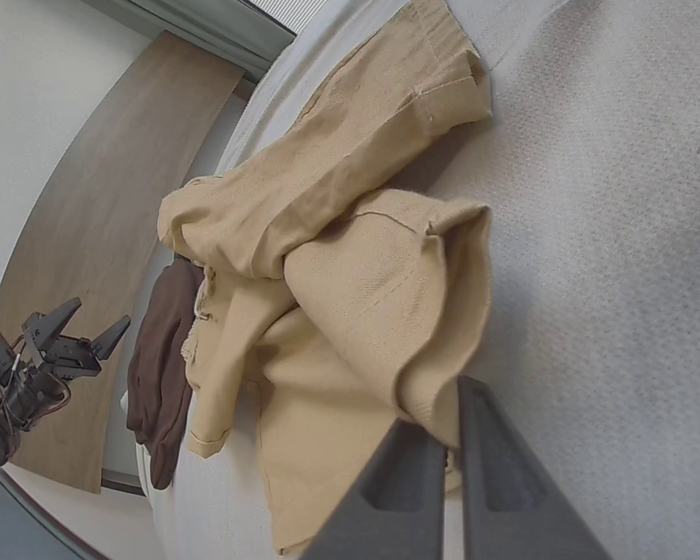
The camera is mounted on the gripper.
Depth reading at the point at (x=171, y=367)? Give it in centimeters. Digits only.
47.8

Tell me the distance from the viewpoint to the point at (x=384, y=250). Give it in centimeters. Digits only.
10.0

I'm trying to figure out if the point at (x=570, y=21) or the point at (x=345, y=109) is closer to the camera. Which?
point at (x=570, y=21)

Find the depth of the point at (x=207, y=425). Give it in centimeters. Digits only.
19.6

